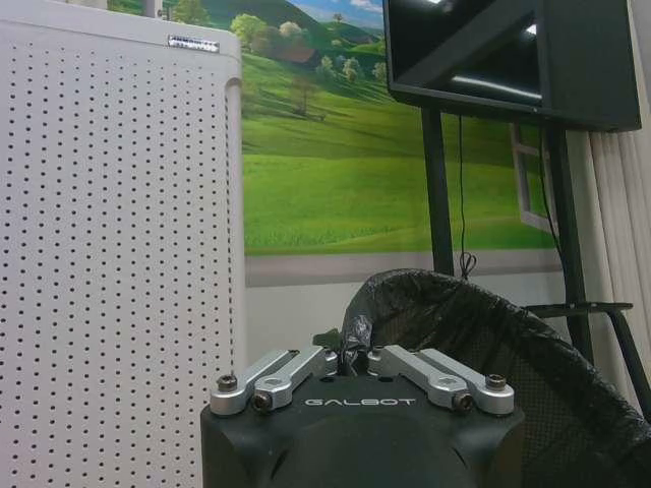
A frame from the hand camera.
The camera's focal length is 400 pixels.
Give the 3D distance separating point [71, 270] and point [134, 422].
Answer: I get 20.1 centimeters.
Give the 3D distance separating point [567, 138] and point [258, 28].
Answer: I get 112.1 centimeters.
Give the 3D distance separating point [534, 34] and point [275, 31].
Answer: I get 77.6 centimeters.
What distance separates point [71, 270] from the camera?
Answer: 48.6 centimeters from the camera.
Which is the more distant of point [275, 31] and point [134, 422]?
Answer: That would be point [275, 31].
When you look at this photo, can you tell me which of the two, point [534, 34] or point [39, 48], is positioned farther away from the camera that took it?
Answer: It would be point [534, 34].
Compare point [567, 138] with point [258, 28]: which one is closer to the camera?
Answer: I'd say point [258, 28].
